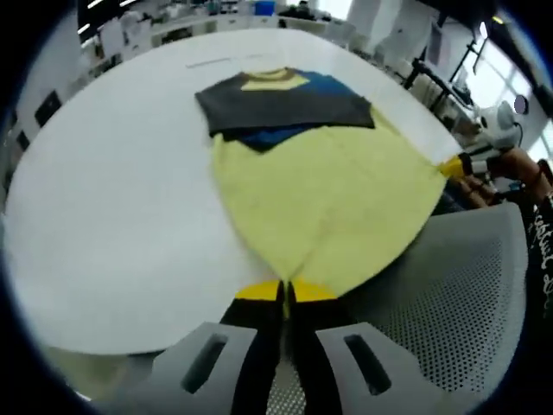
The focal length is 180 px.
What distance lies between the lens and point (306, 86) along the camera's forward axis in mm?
325

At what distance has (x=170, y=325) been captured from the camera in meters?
0.12

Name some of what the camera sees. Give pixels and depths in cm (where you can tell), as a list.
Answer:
- large white round table (112, 216)
- garment (324, 203): 18.4 cm

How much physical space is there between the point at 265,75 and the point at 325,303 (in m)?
0.41

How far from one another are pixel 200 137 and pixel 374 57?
11.821ft

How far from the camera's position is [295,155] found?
22.9cm

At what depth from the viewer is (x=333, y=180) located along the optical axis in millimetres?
209

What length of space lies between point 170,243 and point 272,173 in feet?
0.45

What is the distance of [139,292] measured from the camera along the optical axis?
127mm

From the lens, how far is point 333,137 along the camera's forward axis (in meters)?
0.26

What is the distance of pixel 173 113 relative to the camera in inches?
9.81

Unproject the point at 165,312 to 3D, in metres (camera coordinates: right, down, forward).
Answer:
(-0.113, 0.105, 0.126)

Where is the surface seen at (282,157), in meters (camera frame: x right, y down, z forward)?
(-0.002, -0.056, 0.224)

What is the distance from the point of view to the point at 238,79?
1.017 feet

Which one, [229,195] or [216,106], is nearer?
[229,195]

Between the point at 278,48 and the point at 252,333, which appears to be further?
the point at 278,48

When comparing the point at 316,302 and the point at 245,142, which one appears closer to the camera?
the point at 316,302

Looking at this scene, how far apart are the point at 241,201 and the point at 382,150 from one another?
0.24 metres
